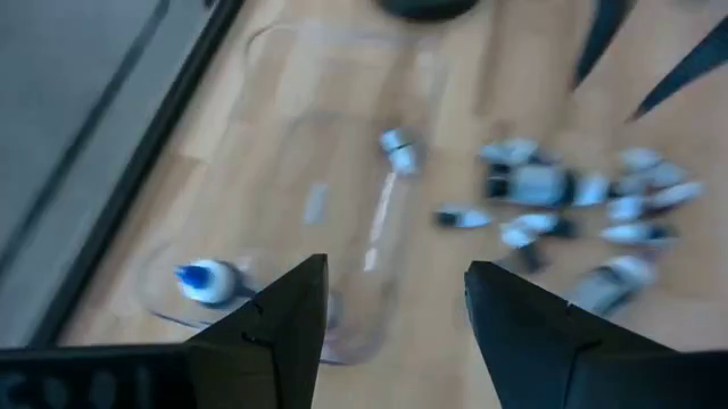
Say the depth of the spot at pixel (334, 228). (in centimeters)
Answer: 35.3 cm
Report the point-to-point distance between the spot at pixel (458, 140) and the spot at pixel (652, 138). (in centimeters)
Answer: 18.8 cm
Of the two, the spot at pixel (572, 300) and the spot at pixel (166, 75), which one is farther back?
Answer: The spot at pixel (166, 75)
What's the distance from my viewpoint to the spot at pixel (652, 138) (centimeters)?
Answer: 35.9 cm
Is the spot at pixel (270, 175) or is the spot at pixel (570, 259) the farther one from the camera?
Answer: The spot at pixel (270, 175)
How far away from the viewer does the spot at pixel (458, 140) sit (centimeters)?
Answer: 37.7 cm
